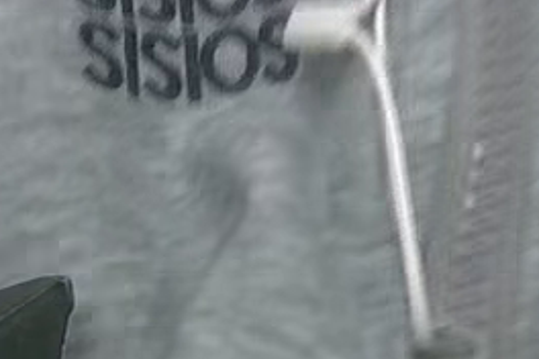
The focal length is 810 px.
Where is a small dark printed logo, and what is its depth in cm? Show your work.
Pixel: (176, 27)
Edge pixels: (80, 24), (286, 17)
Size in the image = sqrt((286 - 80)^2 + (24 - 17)^2) = 206 px
Real size: about 3.3 cm
Depth = focal length * real size / size in the image = 810 * 3.3 / 206 = 13.0 cm
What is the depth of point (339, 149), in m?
0.120
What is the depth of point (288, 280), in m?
0.110
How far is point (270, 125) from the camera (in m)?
0.122
